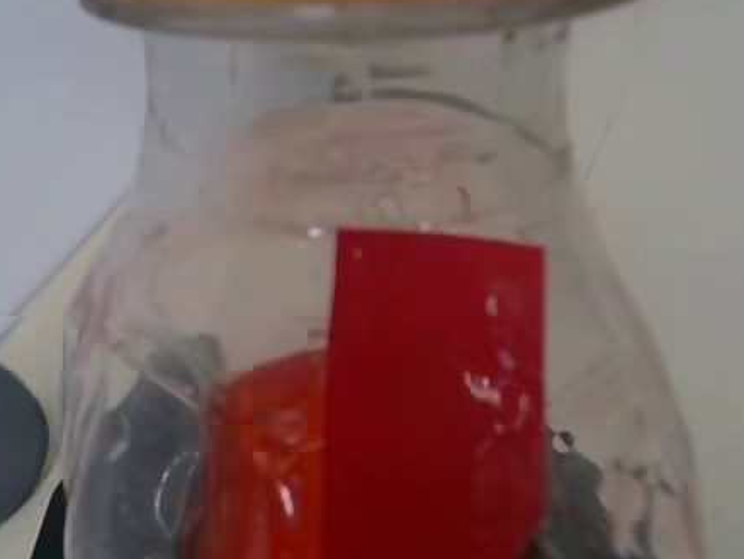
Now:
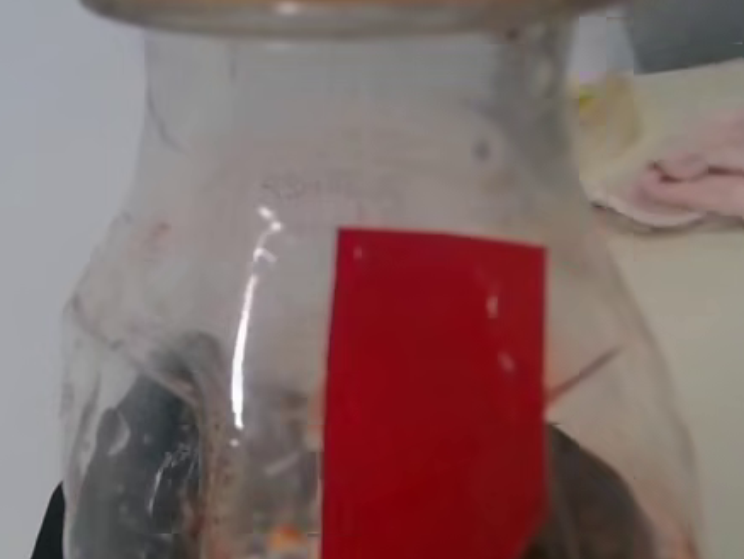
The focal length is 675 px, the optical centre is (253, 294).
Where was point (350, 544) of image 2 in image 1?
on the gripper
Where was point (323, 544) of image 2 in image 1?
on the gripper
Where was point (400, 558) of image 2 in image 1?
on the gripper
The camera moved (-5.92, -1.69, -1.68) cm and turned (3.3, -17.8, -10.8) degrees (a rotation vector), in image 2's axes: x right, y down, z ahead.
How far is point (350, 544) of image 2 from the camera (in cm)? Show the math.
Same point in image 1: it moves with the camera, so can't triangulate
Estimated depth ≈ 6.0 cm
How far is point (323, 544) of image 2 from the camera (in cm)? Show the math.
Same point in image 1: it moves with the camera, so can't triangulate
Estimated depth ≈ 6.0 cm
